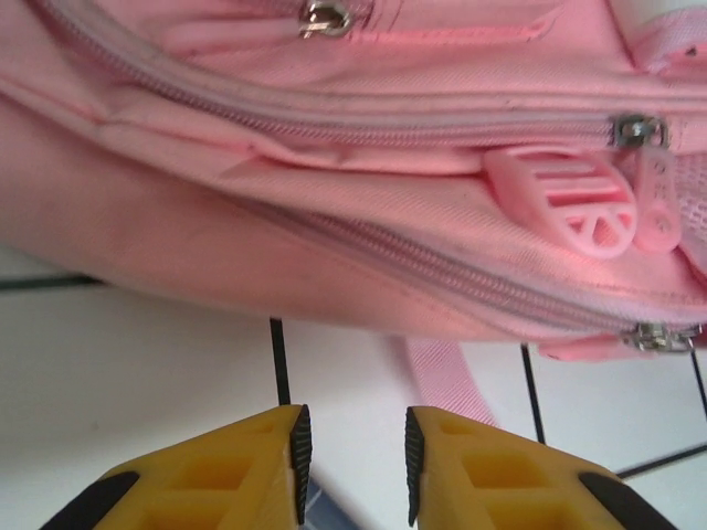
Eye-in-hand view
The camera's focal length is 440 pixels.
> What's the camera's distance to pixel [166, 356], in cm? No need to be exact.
13 cm
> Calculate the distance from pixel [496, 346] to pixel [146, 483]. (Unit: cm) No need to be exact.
14 cm
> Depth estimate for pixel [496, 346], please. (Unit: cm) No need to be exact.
17 cm
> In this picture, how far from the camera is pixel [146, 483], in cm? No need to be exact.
6 cm
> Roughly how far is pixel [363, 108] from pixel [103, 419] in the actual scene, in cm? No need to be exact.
11 cm
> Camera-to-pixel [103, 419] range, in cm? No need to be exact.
12 cm
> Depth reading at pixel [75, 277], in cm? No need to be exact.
13 cm
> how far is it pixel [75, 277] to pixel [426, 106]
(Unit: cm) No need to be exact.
11 cm
